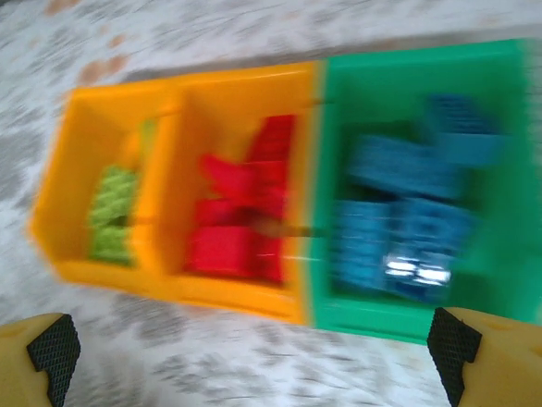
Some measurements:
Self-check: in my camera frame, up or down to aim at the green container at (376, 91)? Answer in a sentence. Move up in the image.
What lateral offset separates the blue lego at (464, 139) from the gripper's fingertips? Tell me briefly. Best guess: 123 mm right.
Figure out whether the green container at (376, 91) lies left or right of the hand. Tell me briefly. From what I can see, right.
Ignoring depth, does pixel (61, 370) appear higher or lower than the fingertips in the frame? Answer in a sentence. In the frame, pixel (61, 370) appears lower than the fingertips.
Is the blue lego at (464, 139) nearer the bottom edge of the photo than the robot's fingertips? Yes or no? No.
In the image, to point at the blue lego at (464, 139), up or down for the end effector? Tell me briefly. Up, in the image.
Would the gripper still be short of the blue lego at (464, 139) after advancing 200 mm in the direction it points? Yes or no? No
